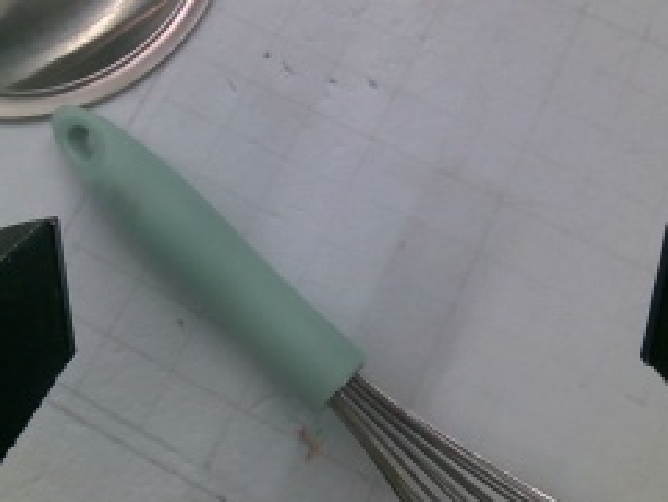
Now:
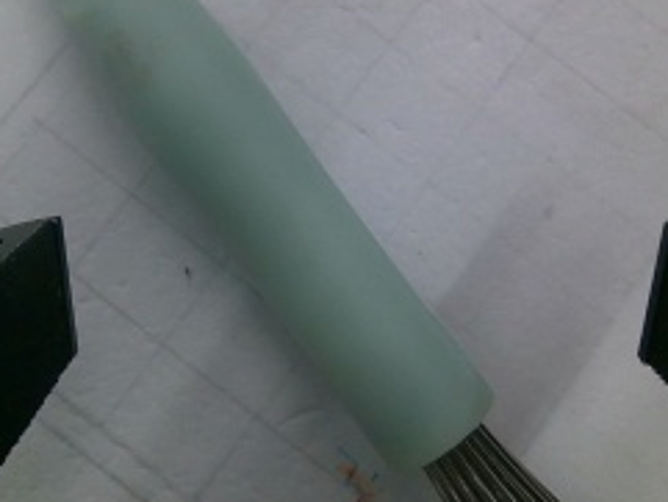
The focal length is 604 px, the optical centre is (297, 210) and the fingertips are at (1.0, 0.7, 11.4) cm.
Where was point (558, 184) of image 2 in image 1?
[406, 226]
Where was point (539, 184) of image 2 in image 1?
[394, 228]
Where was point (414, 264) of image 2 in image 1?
[320, 292]
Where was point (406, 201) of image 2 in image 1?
[310, 254]
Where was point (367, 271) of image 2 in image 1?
[281, 298]
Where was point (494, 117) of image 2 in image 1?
[358, 192]
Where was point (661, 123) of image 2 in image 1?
[464, 174]
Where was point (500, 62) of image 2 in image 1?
[356, 156]
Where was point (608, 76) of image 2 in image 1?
[426, 152]
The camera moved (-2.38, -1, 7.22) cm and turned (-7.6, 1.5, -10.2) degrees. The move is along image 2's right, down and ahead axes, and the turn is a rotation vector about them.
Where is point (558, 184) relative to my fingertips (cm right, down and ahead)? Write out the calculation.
In image 1: (406, 226)
Lens distortion: small
With the camera's turn undone = (406, 226) rotated by (7.6, -1.5, 10.2) degrees = (393, 164)
Disparity in x = 393 - 558 = -165 px
Pixels from centre = 393 - 297 = 96 px
Depth = (focal length * move right - pixels from centre * move ahead) / disparity = (604 * (-2.38) - 96 * 7.22) / (-165) = (-1437.52 - 693.12) / (-165) = -2130.64 / (-165) = 12.9 cm
Right of the camera = (x - centre x) * depth / focal length = (558 - 297) * 12.9 / 604 = 5.6 cm
Down from the camera = (y - centre y) * depth / focal length = (184 - 210) * 12.9 / 604 = -0.6 cm
From the fingertips = (right, down, depth) - fingertips = (5.6, -0.6, 12.9) - (1.0, 0.7, 11.4) = (4.6, -1.3, 1.5) cm
Is that point where the fingertips would close? no
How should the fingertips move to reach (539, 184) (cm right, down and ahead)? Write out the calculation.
In image 1: (394, 228)
Lens distortion: small
With the camera's turn undone = (394, 228) rotated by (7.6, -1.5, 10.2) degrees = (381, 164)
Disparity in x = 381 - 539 = -158 px
Pixels from centre = 381 - 297 = 84 px
Depth = (focal length * move right - pixels from centre * move ahead) / disparity = (604 * (-2.38) - 84 * 7.22) / (-158) = (-1437.52 - 606.48) / (-158) = -2044 / (-158) = 12.9 cm
Right of the camera = (x - centre x) * depth / focal length = (539 - 297) * 12.9 / 604 = 5.2 cm
Down from the camera = (y - centre y) * depth / focal length = (184 - 210) * 12.9 / 604 = -0.6 cm
From the fingertips = (right, down, depth) - fingertips = (5.2, -0.6, 12.9) - (1.0, 0.7, 11.4) = (4.2, -1.3, 1.5) cm
Is that point where the fingertips would close? no
